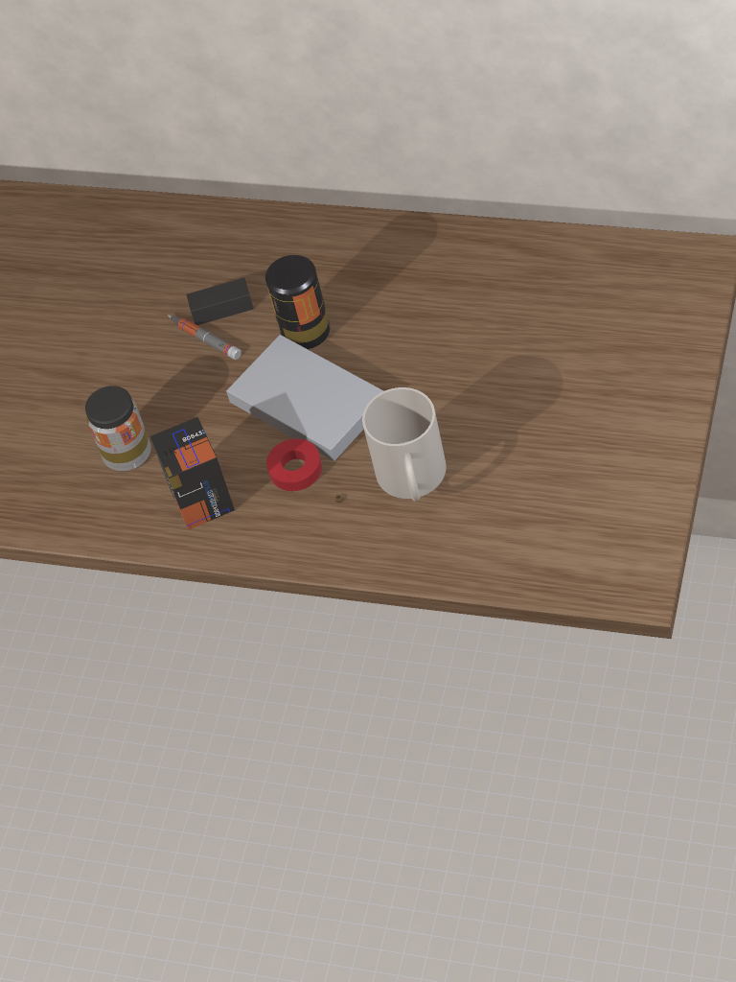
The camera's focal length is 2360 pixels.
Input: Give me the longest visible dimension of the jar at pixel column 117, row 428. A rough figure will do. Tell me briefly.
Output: 0.1 meters, roughly.
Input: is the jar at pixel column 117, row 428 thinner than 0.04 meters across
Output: No
